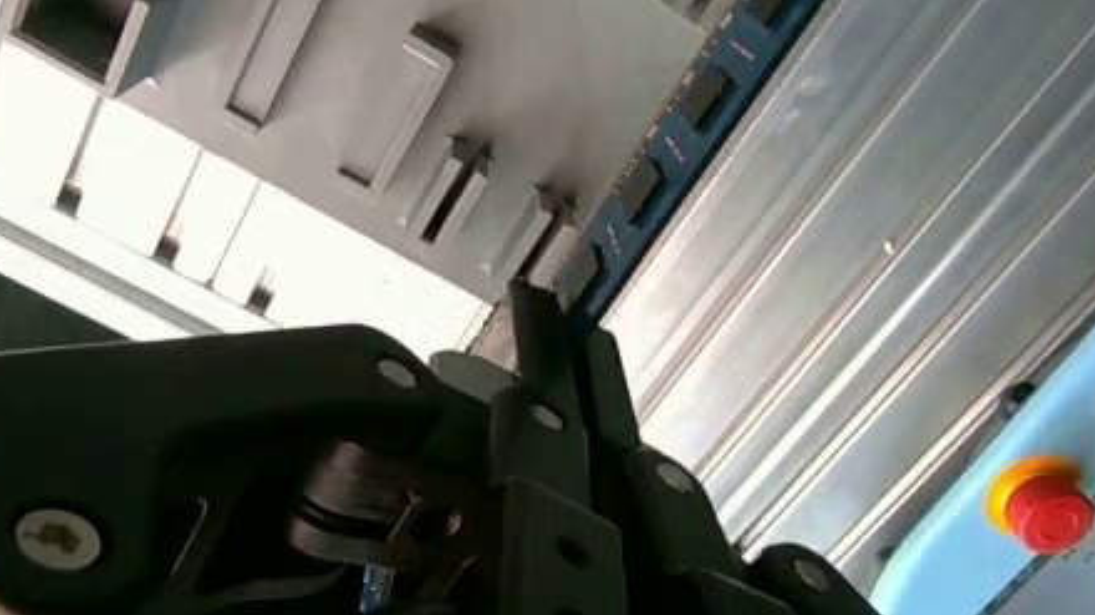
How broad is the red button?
31 mm
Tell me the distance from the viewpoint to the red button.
363 mm
